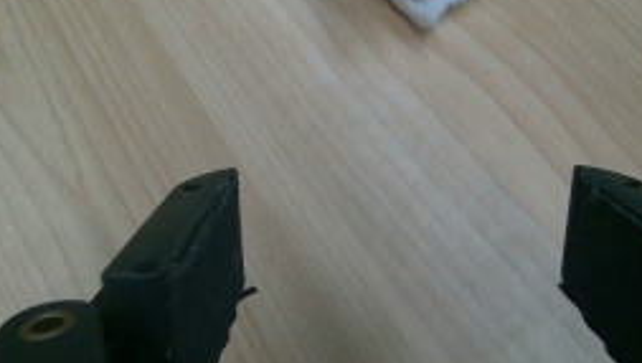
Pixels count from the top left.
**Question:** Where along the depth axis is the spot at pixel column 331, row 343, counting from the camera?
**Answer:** ~13.7 cm

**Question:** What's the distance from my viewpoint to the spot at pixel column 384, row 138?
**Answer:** ~15.9 cm

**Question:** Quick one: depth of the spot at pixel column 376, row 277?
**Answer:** ~14.5 cm

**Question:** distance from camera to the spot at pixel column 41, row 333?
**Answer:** ~6.7 cm

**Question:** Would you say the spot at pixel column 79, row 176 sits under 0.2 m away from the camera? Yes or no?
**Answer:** yes

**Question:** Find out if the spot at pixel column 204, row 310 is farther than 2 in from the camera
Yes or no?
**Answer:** yes

